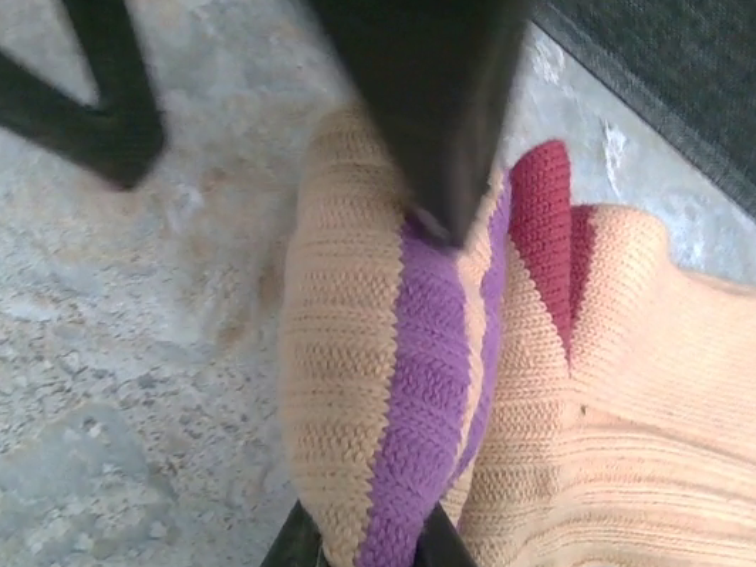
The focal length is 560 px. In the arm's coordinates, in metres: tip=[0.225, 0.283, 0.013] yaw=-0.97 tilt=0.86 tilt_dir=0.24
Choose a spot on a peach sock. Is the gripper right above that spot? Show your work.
Peach sock: pixel (641, 452)
Where the gripper would land: (343, 509)
Error right in the picture: about 0.064 m
Error up in the picture: about 0.011 m
Picture right, in the arm's axes = (cos(yaw), sin(yaw)) = (cos(-0.97), sin(-0.97)) = (0.565, -0.825)
Picture up, in the arm's axes = (-sin(yaw), cos(yaw)) = (0.825, 0.565)
Move = error right * picture right + error up * picture up = 0.064 * (0.565, -0.825) + 0.011 * (0.825, 0.565) = (0.045, -0.047) m
Goal = tip + move = (0.225, 0.283) + (0.045, -0.047) = (0.270, 0.236) m
Distance to move = sqrt(0.045^2 + (-0.047)^2) = 0.065 m
Lined up (within 0.02 m)? 0.065 >= 0.02, so no
